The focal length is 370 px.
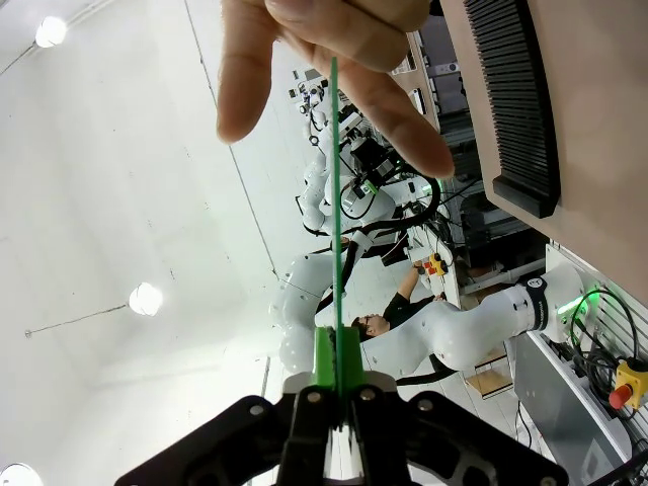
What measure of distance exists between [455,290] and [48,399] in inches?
185.72

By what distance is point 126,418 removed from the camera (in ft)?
11.450

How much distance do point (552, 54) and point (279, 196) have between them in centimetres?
450.9

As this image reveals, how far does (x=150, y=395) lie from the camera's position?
382.0cm

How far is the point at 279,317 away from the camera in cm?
82.0

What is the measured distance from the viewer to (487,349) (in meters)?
0.711

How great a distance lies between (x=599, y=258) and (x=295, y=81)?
14.329 ft

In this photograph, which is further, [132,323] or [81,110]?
[132,323]

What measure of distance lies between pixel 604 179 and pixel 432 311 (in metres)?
0.492

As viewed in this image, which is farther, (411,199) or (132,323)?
(132,323)

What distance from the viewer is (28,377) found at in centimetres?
314.9

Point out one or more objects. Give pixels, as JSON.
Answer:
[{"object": "PCB", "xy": [336, 182]}]

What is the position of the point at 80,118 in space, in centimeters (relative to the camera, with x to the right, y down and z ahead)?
(-335.6, -179.6, 397.0)

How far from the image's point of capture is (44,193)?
4027mm

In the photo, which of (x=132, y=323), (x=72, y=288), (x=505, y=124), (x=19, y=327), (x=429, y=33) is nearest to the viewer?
(x=505, y=124)

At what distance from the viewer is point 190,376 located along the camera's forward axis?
407.4cm

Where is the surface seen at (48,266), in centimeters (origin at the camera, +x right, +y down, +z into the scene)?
(-379.2, 22.8, 396.2)

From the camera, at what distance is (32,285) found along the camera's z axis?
3.613 meters
